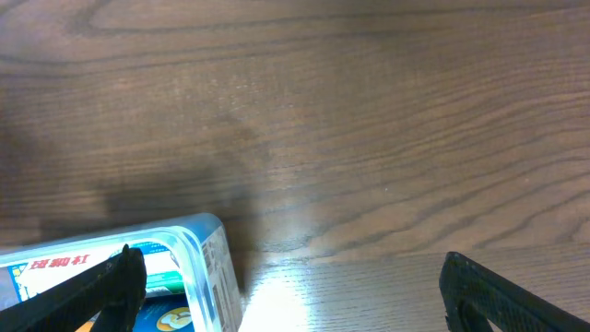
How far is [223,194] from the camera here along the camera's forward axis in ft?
0.89

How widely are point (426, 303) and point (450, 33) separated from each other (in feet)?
0.76

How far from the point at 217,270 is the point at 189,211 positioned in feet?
0.25

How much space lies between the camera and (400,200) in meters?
0.26

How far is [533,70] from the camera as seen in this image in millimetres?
240

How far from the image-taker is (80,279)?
0.07 meters

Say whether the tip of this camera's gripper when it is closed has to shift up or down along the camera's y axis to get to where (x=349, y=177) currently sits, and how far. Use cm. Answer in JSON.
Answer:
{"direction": "up", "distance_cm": 2.4}

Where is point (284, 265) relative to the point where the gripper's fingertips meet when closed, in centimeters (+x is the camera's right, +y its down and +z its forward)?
(-0.7, 5.6, 17.5)

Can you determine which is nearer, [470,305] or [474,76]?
[470,305]

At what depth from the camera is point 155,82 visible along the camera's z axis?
270 millimetres

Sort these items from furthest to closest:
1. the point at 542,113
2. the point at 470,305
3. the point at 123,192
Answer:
the point at 123,192, the point at 542,113, the point at 470,305

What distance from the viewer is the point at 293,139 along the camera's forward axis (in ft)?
0.86

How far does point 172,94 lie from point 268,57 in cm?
9.3

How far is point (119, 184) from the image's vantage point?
11.00 inches

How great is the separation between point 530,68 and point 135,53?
338 millimetres

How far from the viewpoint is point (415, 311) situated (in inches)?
10.29

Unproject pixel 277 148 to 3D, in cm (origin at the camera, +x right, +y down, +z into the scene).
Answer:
(-1.3, -1.5, 26.4)

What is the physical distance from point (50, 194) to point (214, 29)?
223mm

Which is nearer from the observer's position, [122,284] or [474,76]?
[122,284]

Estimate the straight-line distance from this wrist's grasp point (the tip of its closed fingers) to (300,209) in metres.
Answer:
0.17

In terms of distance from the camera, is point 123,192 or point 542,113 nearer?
point 542,113

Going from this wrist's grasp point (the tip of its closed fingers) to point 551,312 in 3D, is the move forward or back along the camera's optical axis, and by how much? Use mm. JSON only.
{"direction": "back", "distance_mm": 34}

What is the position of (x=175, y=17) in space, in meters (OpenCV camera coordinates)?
(-0.104, -0.131, 0.265)

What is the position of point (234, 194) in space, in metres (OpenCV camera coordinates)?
(-0.052, 0.026, 0.270)

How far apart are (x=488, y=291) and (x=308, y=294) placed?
21.6 centimetres

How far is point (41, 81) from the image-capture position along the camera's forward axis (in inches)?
11.04

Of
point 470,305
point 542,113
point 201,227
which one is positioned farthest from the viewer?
point 542,113
